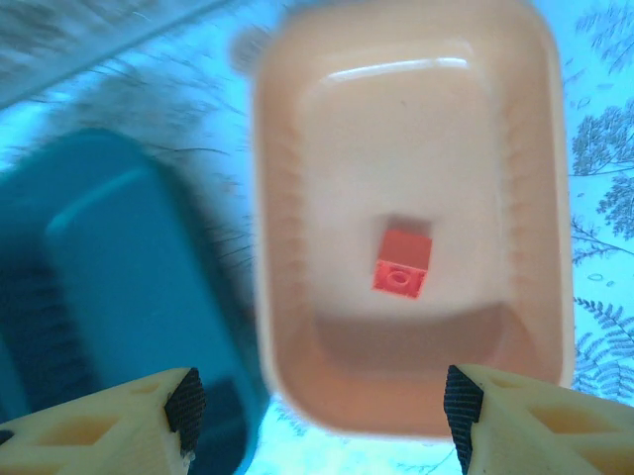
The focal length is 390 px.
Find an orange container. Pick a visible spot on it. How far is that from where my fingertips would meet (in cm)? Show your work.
Where the fingertips would meet: at (324, 384), depth: about 9.3 cm
Orange container: at (410, 116), depth: about 26.1 cm
Forward = object depth - fingertip depth = 26.1 - 9.3 = 16.8 cm
Right of the fingertips: about 6.0 cm
Down from the fingertips: about -11.8 cm
Distance = sqrt(forward^2 + right^2 + down^2) = sqrt(16.8^2 + 6.0^2 + (-11.8)^2) = 21.4 cm
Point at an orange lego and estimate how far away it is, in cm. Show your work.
Position in the image: (403, 256)
Edges: (395, 293), (410, 234)
Apparent size = sqrt((410 - 395)^2 + (293 - 234)^2) = 61 px
Physical size: about 4.0 cm
Distance = focal length * physical size / apparent size = 390 * 4.0 / 61 = 25.6 cm
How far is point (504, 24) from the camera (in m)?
0.204
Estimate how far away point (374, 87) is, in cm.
26.3
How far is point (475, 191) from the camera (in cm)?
25.6
